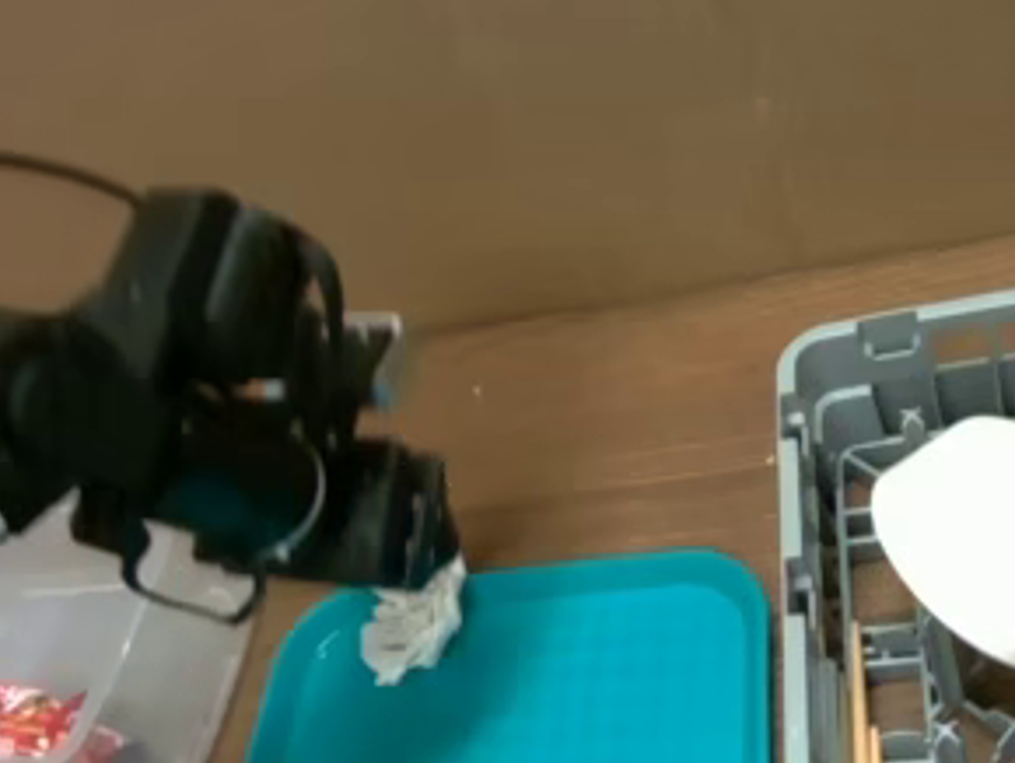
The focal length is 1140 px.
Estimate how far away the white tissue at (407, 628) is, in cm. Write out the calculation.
Physical size ~ 5.9 cm
Opposite edges: (361, 650), (459, 605)
Size in pixels = sqrt((459 - 361)**2 + (650 - 605)**2) = 108 px
Depth = focal length * physical size / size in pixels = 1140 * 5.9 / 108 = 62.3 cm
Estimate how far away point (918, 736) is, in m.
0.52
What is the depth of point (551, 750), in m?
0.60
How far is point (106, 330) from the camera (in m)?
0.41
